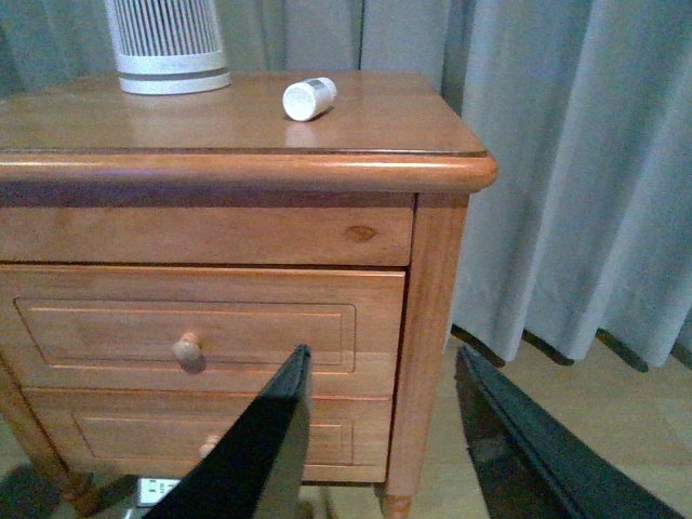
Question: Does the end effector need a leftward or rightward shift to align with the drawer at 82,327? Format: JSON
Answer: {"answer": "left"}

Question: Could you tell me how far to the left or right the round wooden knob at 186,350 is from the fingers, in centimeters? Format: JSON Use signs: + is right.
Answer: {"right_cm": -15.0}

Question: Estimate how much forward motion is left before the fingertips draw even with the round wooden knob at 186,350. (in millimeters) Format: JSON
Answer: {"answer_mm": 214}

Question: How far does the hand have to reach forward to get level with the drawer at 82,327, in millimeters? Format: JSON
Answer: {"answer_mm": 226}

